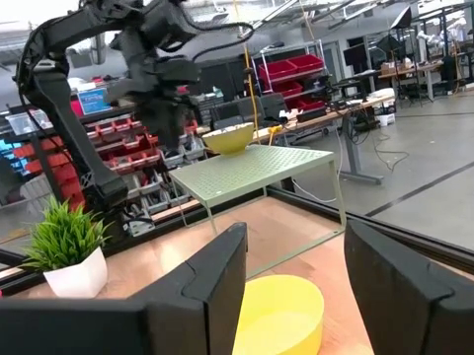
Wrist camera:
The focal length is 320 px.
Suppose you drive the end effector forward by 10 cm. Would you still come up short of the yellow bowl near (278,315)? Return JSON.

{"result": true}

